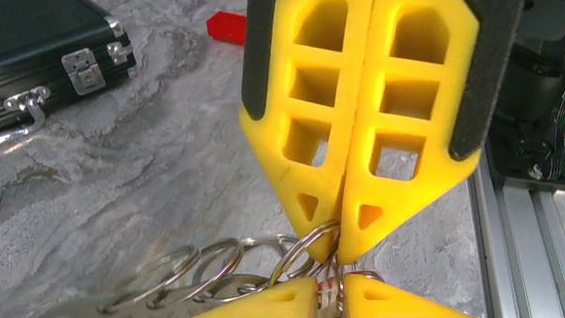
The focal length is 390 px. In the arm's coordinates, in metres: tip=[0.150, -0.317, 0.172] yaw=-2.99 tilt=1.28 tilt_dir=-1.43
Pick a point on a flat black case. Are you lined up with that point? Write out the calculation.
Flat black case: pixel (48, 30)
Spot straight below the gripper: (326, 297)
Offset right in the picture ≈ -0.252 m
Offset up in the picture ≈ 0.287 m
Picture right, in the arm's axes = (cos(yaw), sin(yaw)) = (cos(-2.99), sin(-2.99)) = (-0.989, -0.151)
Picture up, in the arm's axes = (-sin(yaw), cos(yaw)) = (0.151, -0.989)
Move = offset right * picture right + offset up * picture up = -0.252 * (-0.989, -0.151) + 0.287 * (0.151, -0.989) = (0.293, -0.246) m
Target = tip + move = (0.150, -0.317) + (0.293, -0.246) = (0.443, -0.563) m
Length of the move = sqrt(0.293^2 + (-0.246)^2) = 0.383 m
Lined up (within 0.02 m)? 0.383 >= 0.02, so no
